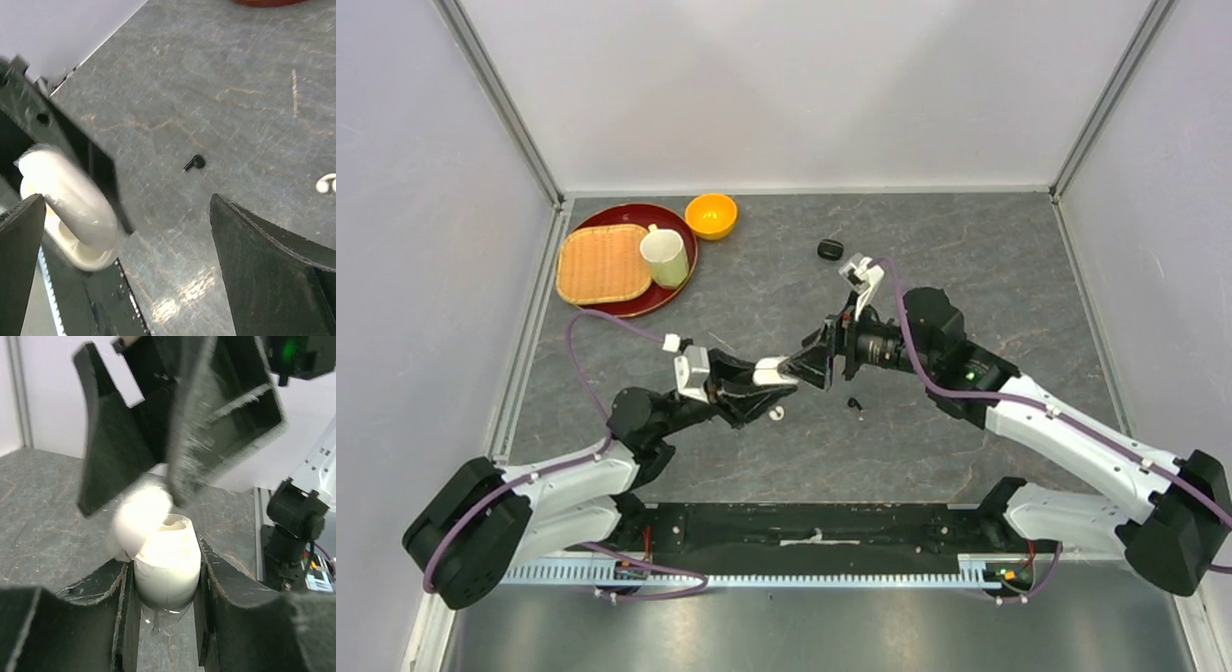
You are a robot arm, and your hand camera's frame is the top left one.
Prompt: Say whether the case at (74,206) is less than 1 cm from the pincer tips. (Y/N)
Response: N.

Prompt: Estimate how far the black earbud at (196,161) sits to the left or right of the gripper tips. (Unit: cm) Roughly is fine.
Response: 9 right

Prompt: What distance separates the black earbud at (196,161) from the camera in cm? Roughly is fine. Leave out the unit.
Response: 42

